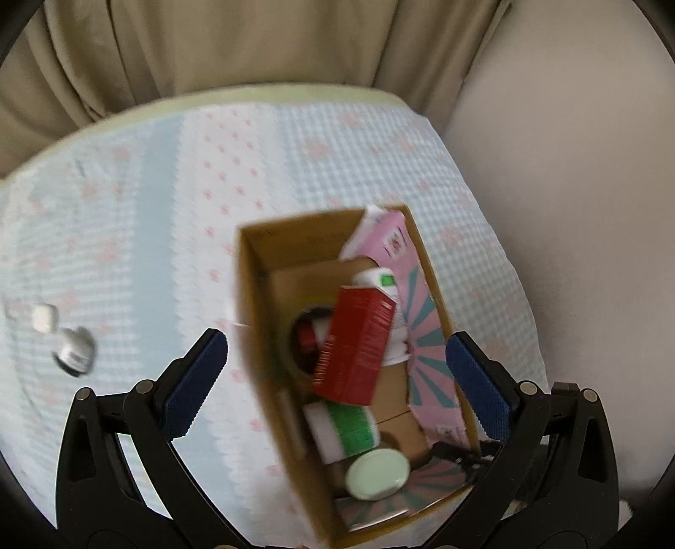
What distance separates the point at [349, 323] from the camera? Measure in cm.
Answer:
It's 23cm away.
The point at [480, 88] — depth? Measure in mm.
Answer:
Estimated at 506mm.
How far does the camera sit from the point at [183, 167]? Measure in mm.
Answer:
The camera is 352mm from the point at [183, 167].
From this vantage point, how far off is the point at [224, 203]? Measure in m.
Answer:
Its depth is about 0.34m.
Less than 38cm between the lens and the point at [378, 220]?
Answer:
Yes.
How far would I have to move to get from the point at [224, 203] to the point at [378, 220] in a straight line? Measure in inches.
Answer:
About 9in, straight-line.
